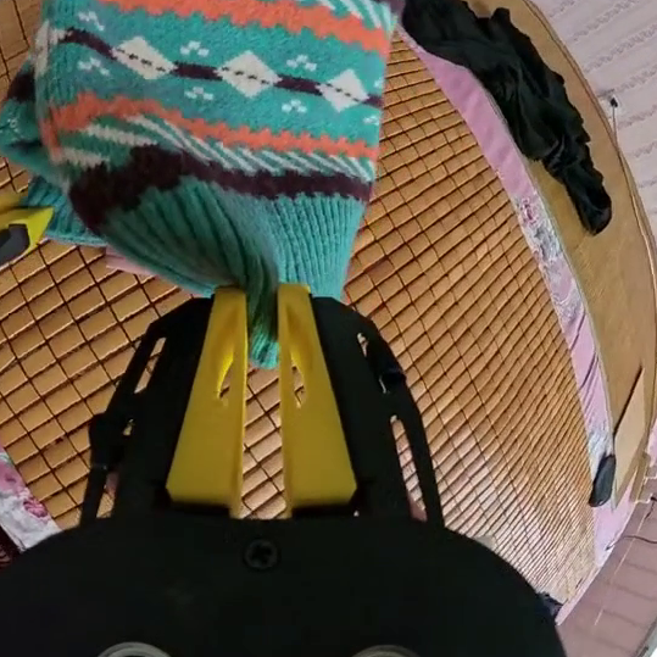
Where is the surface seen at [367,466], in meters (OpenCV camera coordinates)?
(0.009, 0.029, 0.069)

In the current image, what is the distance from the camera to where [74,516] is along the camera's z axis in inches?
10.59

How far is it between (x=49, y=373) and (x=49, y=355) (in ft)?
0.061

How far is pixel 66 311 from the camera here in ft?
0.874

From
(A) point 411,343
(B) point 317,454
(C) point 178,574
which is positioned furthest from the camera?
(A) point 411,343

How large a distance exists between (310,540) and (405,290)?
0.401 m

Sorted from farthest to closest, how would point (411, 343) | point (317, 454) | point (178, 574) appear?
point (411, 343), point (317, 454), point (178, 574)

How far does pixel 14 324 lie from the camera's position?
24.2cm

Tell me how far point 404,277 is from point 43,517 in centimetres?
51.3

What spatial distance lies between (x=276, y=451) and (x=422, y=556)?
12.98 inches

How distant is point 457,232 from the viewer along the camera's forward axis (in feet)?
1.556

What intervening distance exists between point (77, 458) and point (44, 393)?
0.248ft

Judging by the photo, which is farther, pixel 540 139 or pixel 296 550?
pixel 540 139

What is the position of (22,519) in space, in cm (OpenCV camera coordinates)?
(-31.8, 22.8, 24.4)

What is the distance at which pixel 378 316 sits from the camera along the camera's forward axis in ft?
1.357

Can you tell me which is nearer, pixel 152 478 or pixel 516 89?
pixel 152 478

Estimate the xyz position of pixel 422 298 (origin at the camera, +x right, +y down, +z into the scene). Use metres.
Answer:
(0.124, -0.038, 0.443)

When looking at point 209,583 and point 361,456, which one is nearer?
point 209,583

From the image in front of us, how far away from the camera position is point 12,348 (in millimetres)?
242

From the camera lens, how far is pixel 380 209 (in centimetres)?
41.8

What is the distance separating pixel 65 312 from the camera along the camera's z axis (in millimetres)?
266

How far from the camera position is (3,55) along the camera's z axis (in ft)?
0.648

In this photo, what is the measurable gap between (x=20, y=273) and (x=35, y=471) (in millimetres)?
208
